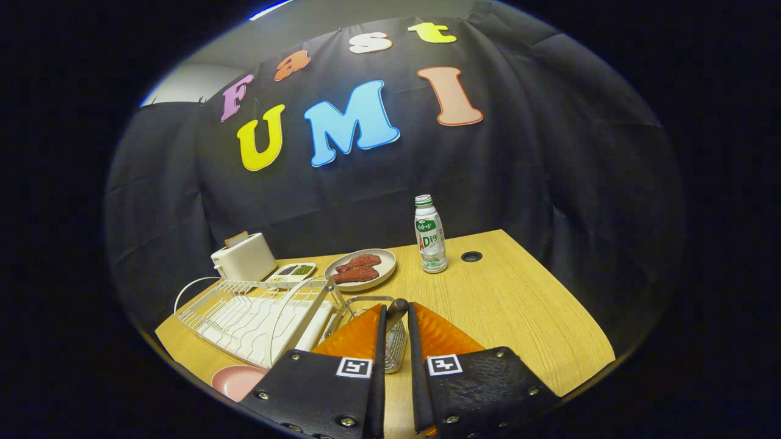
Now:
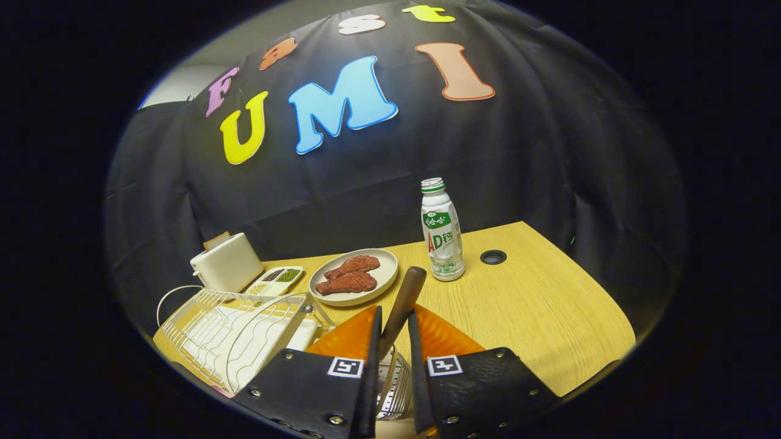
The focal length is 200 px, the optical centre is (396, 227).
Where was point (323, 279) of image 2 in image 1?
[335, 272]
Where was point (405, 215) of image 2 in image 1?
[401, 222]
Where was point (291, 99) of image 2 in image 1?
[307, 115]
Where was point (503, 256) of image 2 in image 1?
[479, 256]
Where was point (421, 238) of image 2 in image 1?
[414, 240]
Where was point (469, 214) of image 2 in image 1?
[455, 223]
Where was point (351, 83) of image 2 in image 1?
[361, 106]
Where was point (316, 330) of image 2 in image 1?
[332, 310]
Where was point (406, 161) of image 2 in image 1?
[404, 178]
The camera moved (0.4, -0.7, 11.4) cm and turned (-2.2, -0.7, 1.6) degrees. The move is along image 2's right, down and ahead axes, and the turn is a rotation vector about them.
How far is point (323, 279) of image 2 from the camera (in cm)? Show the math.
Match in image 1: (335, 272)
Lens distortion: too large to triangulate
Depth ≈ 42.1 cm
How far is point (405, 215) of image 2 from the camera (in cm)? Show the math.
Match in image 1: (401, 222)
Lens distortion: small
Without the rotation = (401, 222) rotated by (2.2, 0.7, -1.6) degrees = (403, 214)
Shift in x = 403 − 405 = -2 px, too small to triangulate
Depth ≈ 54.5 cm
